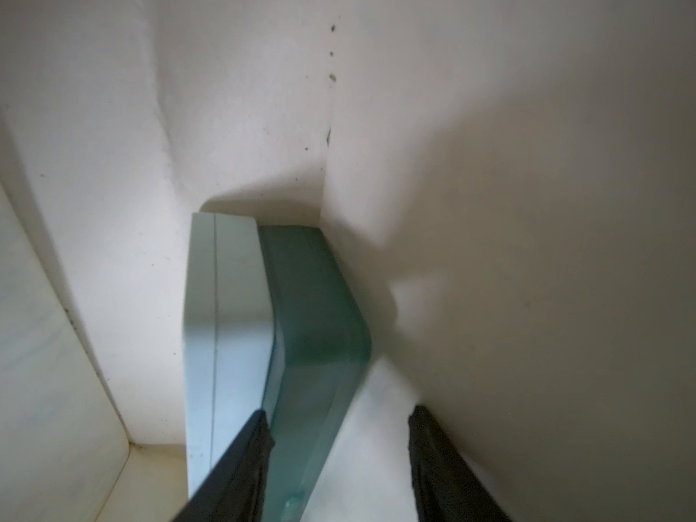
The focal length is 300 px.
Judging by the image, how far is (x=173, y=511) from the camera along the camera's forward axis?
0.267m

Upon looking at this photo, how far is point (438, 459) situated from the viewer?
0.073m

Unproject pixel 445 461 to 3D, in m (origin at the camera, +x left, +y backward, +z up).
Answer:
(-0.023, -0.071, -0.044)

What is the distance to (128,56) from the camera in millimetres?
98

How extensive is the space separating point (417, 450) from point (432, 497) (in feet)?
0.034

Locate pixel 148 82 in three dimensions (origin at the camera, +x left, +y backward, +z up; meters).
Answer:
(0.070, -0.103, 0.058)

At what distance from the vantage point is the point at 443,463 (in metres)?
0.071

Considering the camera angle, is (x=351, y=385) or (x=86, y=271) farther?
(x=86, y=271)

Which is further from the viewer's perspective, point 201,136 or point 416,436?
point 201,136

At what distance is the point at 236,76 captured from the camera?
103mm

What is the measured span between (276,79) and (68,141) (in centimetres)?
8.4

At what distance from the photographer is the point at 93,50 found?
0.096m

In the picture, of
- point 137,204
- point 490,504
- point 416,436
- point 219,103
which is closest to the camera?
point 490,504

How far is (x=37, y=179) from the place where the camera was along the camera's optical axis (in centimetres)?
11.9

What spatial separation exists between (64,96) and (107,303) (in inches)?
4.02

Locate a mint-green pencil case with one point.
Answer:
(298, 317)

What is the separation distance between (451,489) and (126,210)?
0.154 m

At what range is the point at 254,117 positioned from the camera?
113mm
